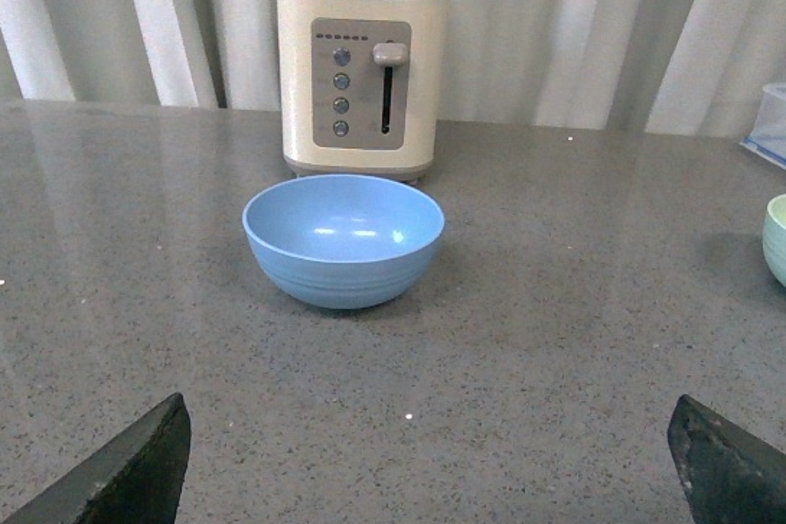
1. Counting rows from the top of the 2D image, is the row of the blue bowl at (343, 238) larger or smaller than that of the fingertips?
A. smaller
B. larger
A
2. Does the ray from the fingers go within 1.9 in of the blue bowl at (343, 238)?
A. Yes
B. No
B
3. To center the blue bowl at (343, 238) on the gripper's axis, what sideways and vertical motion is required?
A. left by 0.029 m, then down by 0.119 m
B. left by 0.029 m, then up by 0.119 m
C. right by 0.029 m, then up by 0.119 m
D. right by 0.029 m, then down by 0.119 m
A
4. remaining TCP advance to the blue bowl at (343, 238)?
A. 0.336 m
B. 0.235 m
A
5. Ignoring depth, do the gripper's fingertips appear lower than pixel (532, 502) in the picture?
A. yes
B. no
B
